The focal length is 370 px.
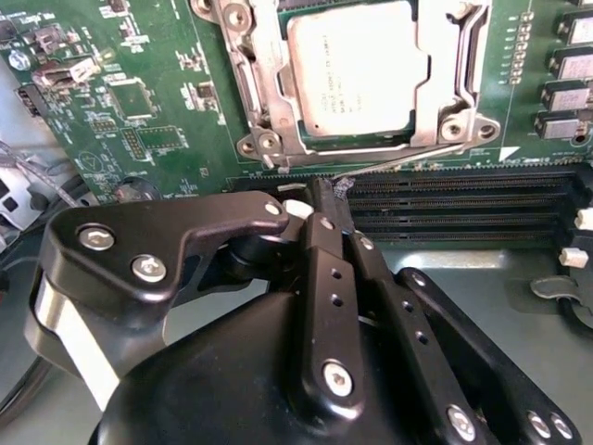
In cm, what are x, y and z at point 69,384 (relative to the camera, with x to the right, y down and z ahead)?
(-10.1, 7.3, 16.2)

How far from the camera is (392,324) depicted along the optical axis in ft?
0.286

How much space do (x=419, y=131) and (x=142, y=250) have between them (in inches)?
4.03

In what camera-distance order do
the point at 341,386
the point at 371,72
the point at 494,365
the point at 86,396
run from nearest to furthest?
the point at 341,386
the point at 494,365
the point at 371,72
the point at 86,396

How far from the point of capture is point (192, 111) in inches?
5.99

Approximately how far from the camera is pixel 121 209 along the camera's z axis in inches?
3.28

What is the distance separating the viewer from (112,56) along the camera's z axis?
0.142 meters

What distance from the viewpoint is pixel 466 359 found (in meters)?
0.094

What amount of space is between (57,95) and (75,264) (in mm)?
128

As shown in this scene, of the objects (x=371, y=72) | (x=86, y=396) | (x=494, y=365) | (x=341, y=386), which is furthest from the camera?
(x=86, y=396)

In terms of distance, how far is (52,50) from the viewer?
139mm

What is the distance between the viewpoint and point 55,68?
0.137 m

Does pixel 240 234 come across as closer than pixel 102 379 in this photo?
No

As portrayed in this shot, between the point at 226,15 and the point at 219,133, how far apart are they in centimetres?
5.0

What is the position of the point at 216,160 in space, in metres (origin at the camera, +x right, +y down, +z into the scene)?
(-0.036, -0.027, 0.167)

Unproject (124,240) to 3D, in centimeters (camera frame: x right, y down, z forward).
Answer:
(-3.6, 0.4, 7.6)

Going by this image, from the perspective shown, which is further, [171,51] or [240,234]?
[171,51]

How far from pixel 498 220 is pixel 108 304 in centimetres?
15.3

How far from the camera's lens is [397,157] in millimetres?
146

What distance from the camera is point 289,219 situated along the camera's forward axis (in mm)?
118

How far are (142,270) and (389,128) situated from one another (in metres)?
0.099

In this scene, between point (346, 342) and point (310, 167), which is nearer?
point (346, 342)

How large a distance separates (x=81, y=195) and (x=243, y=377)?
0.647ft
